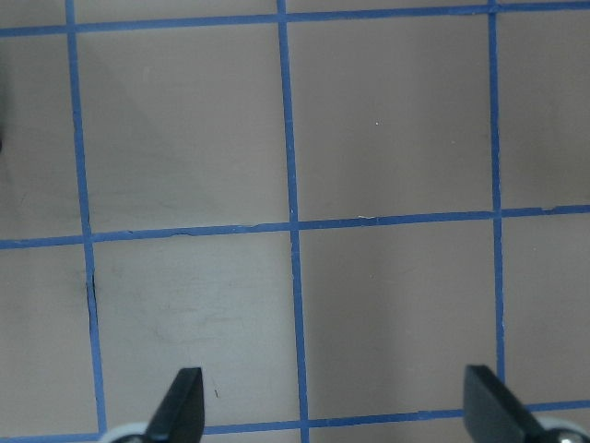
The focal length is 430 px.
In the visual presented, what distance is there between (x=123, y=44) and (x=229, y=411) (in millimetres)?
442

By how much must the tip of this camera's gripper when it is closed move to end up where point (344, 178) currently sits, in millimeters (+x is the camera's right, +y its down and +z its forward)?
(41, -108, 336)

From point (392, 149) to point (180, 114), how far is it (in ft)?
0.811

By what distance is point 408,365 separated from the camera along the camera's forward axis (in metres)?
0.508

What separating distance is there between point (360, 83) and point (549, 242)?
11.48 inches

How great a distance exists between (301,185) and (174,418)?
1.294 ft

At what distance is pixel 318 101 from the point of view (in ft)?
1.611

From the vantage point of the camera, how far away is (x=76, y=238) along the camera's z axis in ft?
1.615

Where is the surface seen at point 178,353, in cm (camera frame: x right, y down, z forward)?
(-14.2, 15.6, 50.2)

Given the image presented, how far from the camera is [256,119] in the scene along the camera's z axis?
0.491m

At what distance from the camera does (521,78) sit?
0.495 meters

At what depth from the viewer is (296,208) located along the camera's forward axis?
49.7cm

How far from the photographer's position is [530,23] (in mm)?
492

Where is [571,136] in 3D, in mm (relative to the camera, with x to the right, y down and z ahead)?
(320, -99, 499)

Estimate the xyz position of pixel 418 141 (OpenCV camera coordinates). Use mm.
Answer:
(138, -92, 496)

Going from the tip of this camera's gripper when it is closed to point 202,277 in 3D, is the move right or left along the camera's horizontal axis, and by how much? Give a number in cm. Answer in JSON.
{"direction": "left", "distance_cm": 12.5}

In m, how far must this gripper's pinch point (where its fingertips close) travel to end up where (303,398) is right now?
0.380

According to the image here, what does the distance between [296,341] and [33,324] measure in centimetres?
30.7

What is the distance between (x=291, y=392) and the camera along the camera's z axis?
0.507 meters

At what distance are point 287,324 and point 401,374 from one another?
0.149m

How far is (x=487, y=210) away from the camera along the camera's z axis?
0.501 meters

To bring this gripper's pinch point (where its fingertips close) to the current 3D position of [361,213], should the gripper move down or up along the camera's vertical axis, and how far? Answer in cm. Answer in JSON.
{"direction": "up", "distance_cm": 6.7}
